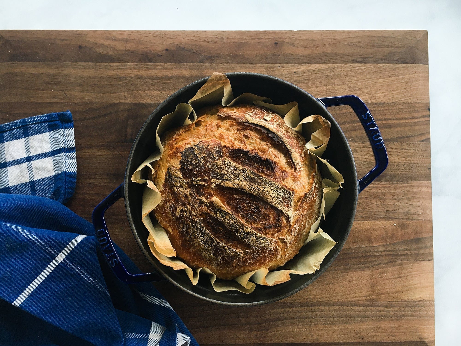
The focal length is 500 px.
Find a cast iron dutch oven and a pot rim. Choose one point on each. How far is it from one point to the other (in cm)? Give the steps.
Cast iron dutch oven: at (332, 155), depth ≈ 55.2 cm
Pot rim: at (158, 265), depth ≈ 50.9 cm
Gap across the image ≈ 21.8 cm
Depth gap = 55.2 − 50.9 = 4.3 cm
Straight-line distance = √(gap across the image² + depth gap²) = √(21.8² + 4.3²) = 22.2 cm
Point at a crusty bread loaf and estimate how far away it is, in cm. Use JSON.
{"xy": [237, 190], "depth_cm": 51.3}
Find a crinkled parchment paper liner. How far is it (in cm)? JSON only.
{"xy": [314, 147], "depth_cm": 54.2}
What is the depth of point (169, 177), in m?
0.519
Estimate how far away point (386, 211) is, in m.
0.630
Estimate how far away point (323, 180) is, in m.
0.555
